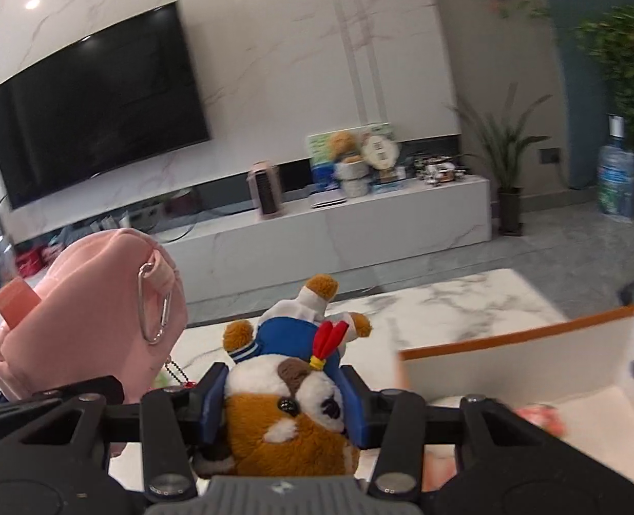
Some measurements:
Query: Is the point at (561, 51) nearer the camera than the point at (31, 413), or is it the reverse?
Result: point at (31, 413)
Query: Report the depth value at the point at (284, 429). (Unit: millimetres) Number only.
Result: 97
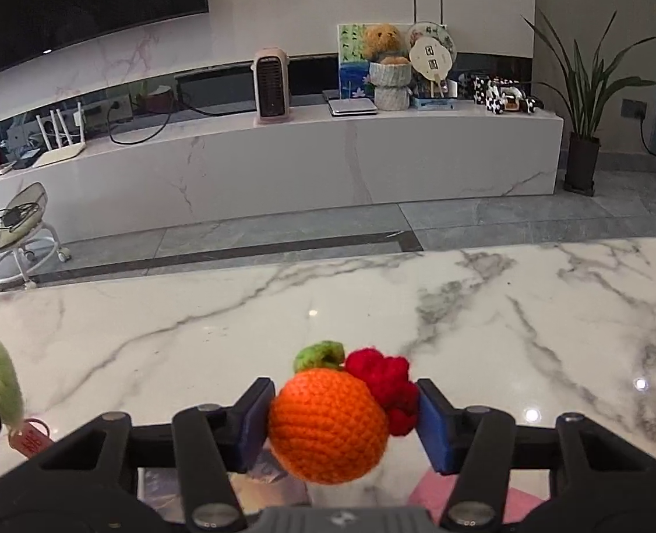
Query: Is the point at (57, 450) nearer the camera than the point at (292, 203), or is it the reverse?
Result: point at (57, 450)
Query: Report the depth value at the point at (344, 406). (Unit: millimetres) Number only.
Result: 107
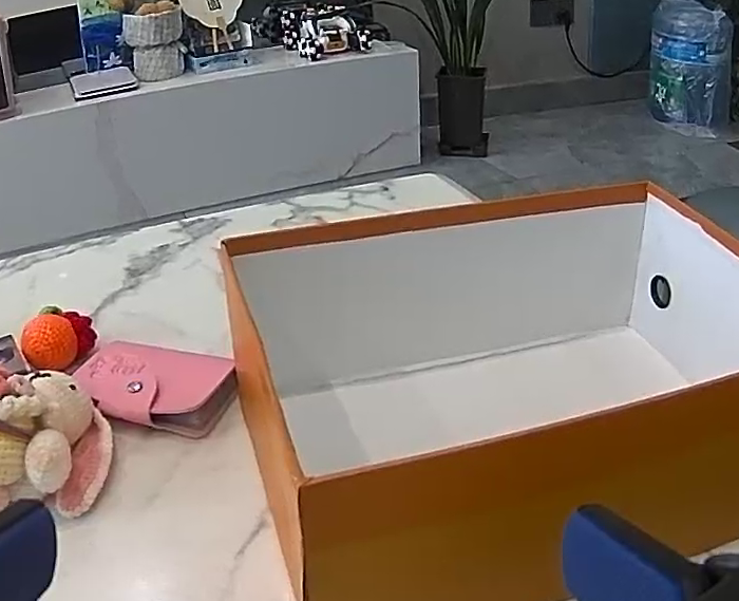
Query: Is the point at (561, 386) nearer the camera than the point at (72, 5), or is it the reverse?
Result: point at (561, 386)
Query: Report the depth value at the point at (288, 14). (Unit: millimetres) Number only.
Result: 1938
